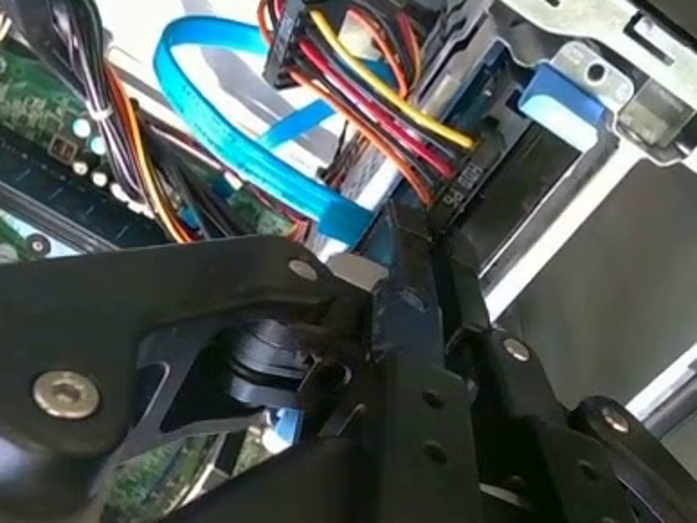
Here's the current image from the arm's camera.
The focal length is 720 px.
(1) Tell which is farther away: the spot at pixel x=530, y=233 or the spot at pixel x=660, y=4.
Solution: spot at pixel x=530, y=233
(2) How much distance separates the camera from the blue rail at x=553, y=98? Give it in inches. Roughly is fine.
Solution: 6
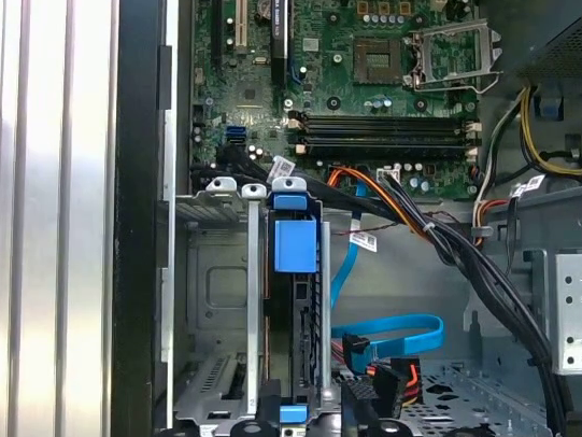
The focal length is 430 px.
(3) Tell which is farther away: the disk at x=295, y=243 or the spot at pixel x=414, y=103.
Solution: spot at pixel x=414, y=103
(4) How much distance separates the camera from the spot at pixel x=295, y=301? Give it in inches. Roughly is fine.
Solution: 9
